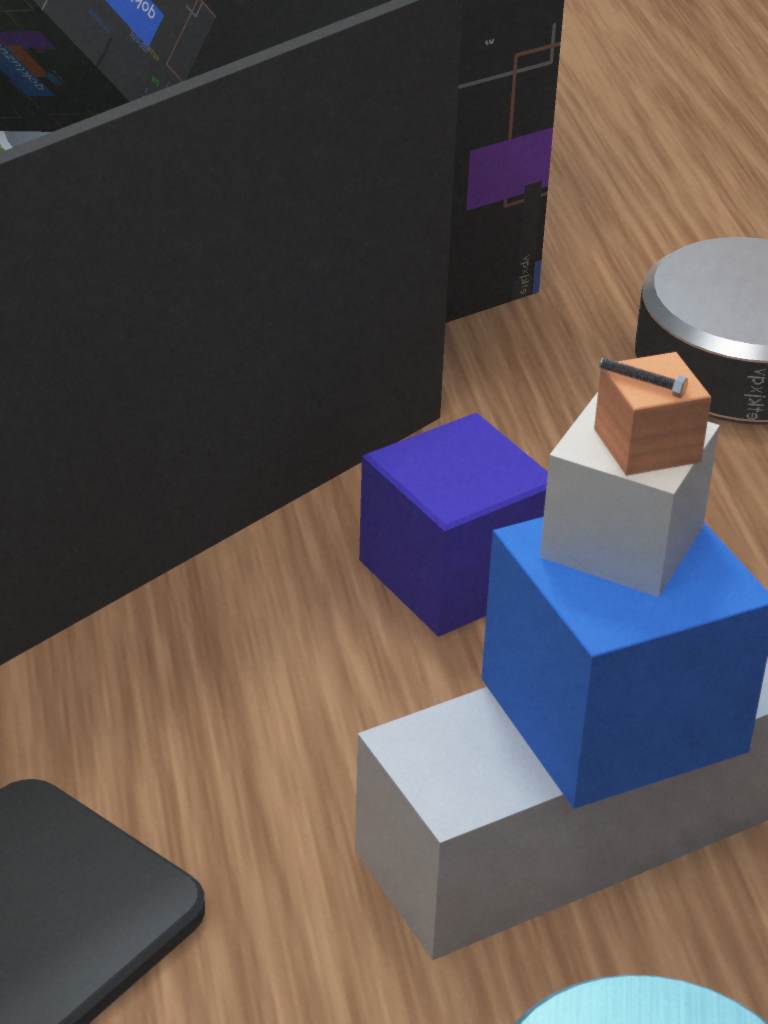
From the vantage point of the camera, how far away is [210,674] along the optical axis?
0.64 meters

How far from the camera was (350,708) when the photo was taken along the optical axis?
2.054ft

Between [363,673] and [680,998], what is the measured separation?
9.47 inches

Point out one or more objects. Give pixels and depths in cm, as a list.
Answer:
- bolt (647, 376): 49.4 cm

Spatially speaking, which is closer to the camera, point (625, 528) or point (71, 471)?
point (625, 528)

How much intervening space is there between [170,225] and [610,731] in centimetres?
20.3

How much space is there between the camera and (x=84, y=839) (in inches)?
22.42

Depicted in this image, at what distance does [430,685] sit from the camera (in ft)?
2.08

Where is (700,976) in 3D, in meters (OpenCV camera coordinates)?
(0.086, 0.126, 0.548)

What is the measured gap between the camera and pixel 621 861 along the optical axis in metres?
0.57

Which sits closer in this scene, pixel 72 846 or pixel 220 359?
pixel 72 846

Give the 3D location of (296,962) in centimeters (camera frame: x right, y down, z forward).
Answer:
(-2.4, 12.2, 54.8)

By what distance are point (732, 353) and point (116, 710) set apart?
0.26 m

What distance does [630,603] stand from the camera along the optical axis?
0.51 m

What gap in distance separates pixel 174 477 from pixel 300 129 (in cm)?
11.9

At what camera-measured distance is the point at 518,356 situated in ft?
2.57

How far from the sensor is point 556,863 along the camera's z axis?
1.812ft

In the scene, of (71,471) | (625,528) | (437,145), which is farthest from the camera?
(437,145)
